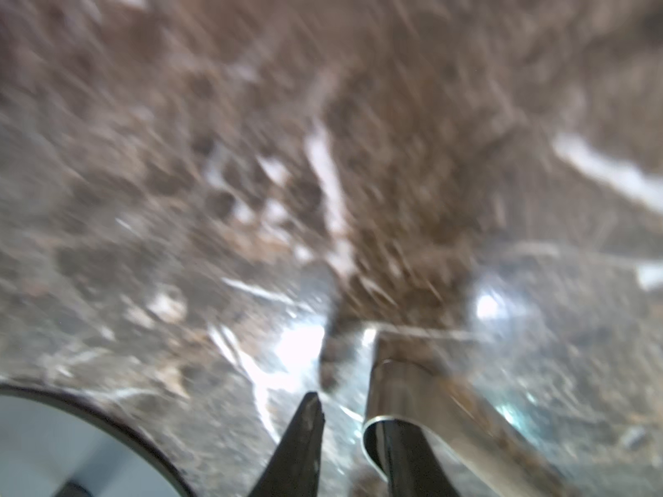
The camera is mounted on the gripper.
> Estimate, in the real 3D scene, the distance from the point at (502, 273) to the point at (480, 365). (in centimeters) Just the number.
3.0
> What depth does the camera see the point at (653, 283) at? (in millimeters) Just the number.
63
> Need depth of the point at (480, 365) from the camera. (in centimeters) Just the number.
8.4
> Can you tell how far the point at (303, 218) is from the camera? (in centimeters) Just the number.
7.8
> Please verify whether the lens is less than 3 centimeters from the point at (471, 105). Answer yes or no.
No.
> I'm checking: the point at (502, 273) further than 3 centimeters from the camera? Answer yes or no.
Yes.
